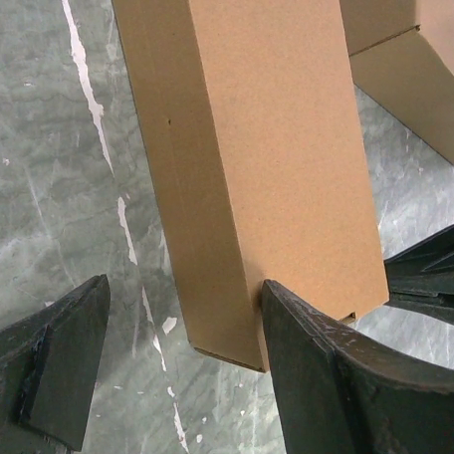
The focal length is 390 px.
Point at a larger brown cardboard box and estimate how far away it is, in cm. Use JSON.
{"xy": [243, 87], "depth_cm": 14.9}
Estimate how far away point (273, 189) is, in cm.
15.6
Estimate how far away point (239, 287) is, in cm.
15.0
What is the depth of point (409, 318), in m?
0.347
